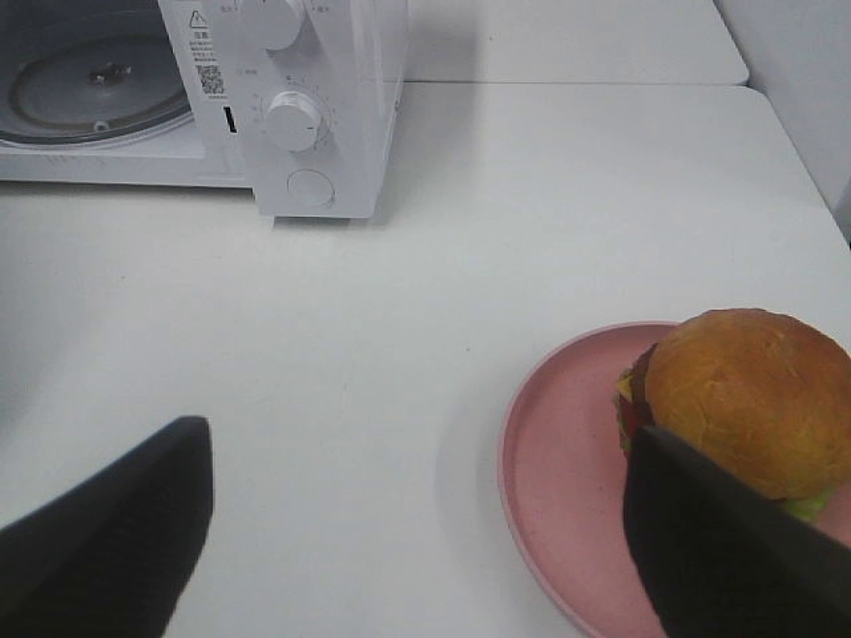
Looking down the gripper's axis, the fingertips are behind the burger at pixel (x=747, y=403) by 15.5 cm.
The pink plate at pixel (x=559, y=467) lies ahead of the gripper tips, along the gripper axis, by 20.9 cm.
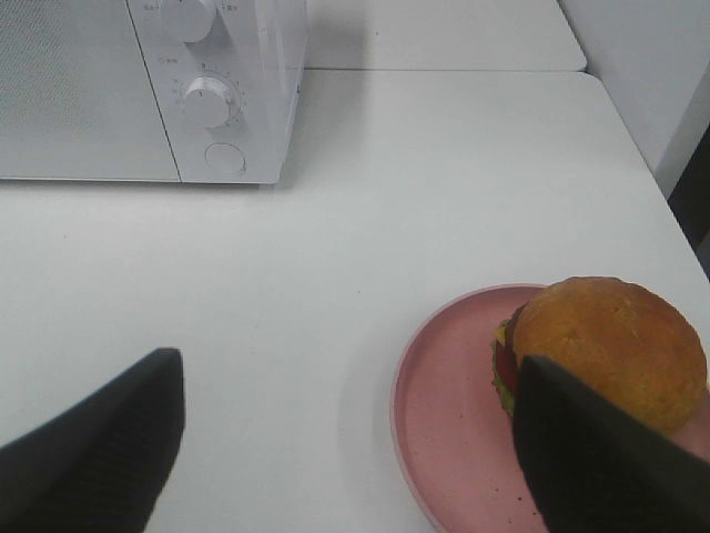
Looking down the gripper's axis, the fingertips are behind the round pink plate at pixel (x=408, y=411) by 20.5 cm.
